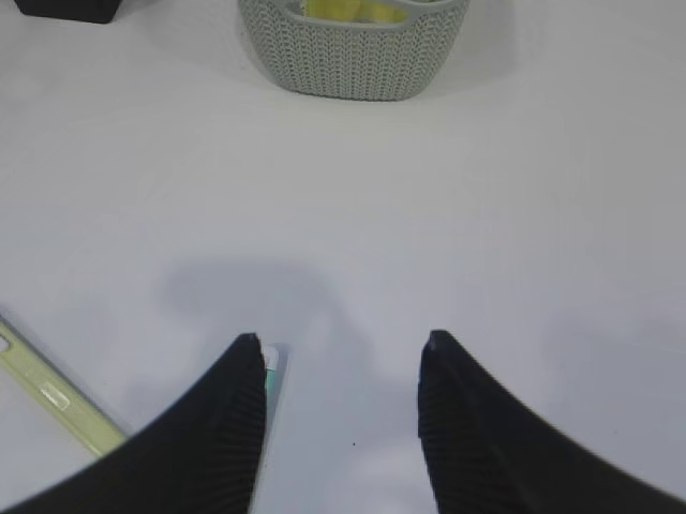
I'm wondering how far pixel <248, 447> is from pixel <488, 447>. I need it in centimetres. Roughly is fine. Answer in JSON. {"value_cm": 5}
How far is pixel <510, 466> away from pixel <575, 157> in centimetres? Roughly is fine. Answer in JSON. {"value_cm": 33}
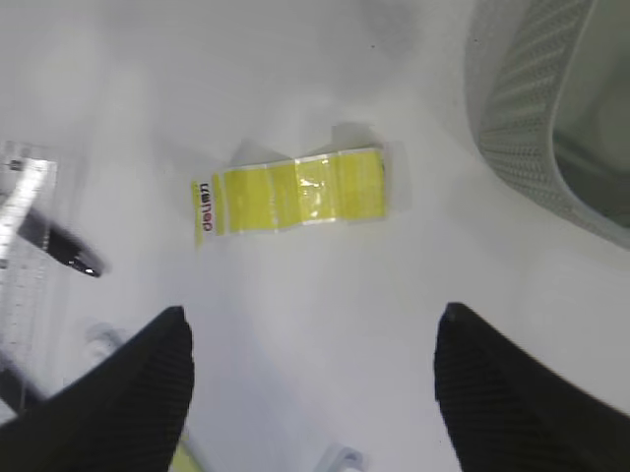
I'm wondering how far pixel <108, 282> is from pixel <120, 71>. I need it in centimetres. Roughly is fine. Answer in JSON. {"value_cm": 11}
How far is pixel <86, 55> away from pixel <497, 384> in centimetres? Roughly is fine. Answer in JSON. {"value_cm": 26}
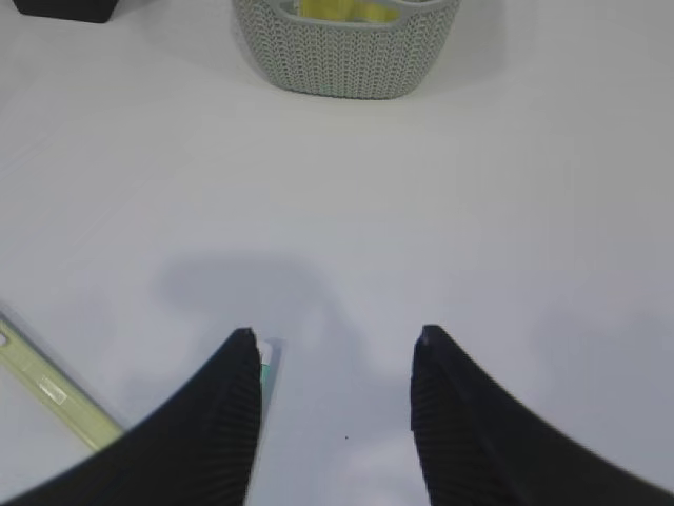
I'm wondering how far pixel <433, 200> is from pixel <620, 445>. I need it in centimetres. Roughly is fine. Answer in JSON. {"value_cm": 17}
How far is pixel <500, 266> away from pixel <322, 384> in centimetres? Roughly is fine. Answer in JSON. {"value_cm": 13}
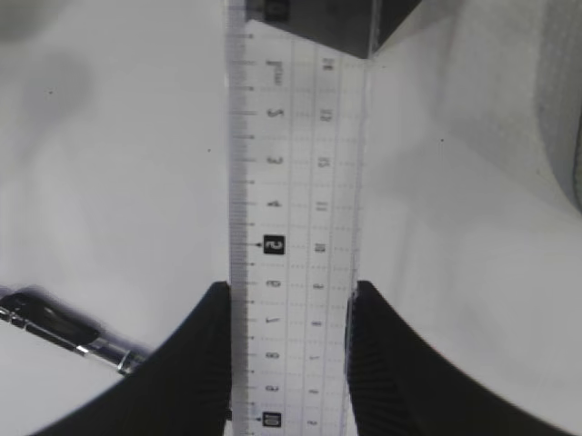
I'm wondering how far pixel <508, 389> is from pixel <267, 379>. I need it in centimetres. Roughly is fine. Answer in JSON. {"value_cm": 20}
How far is pixel <433, 256> away from pixel <258, 264> in centimetres? Roughly is fine. Answer in JSON. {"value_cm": 17}
